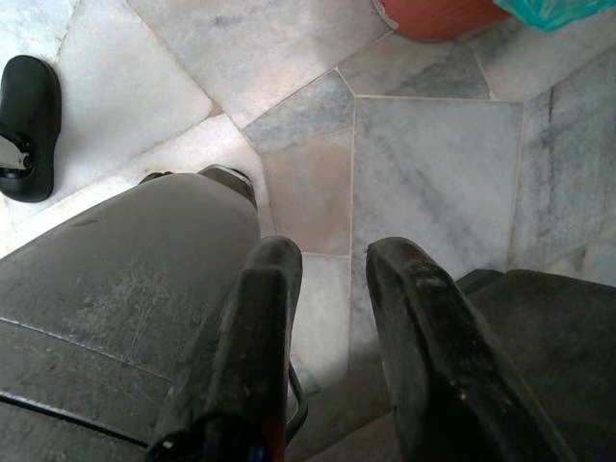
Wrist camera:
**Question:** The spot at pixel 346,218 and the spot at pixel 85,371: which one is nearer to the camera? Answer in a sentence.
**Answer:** Of the spot at pixel 346,218 and the spot at pixel 85,371, nearest the camera position is the spot at pixel 85,371.

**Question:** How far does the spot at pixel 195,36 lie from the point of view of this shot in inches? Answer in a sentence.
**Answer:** The camera's distance to the spot at pixel 195,36 comes out to 21.4 inches.

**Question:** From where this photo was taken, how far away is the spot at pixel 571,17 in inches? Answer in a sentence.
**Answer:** From where the picture was taken, the spot at pixel 571,17 is about 12.6 inches away.

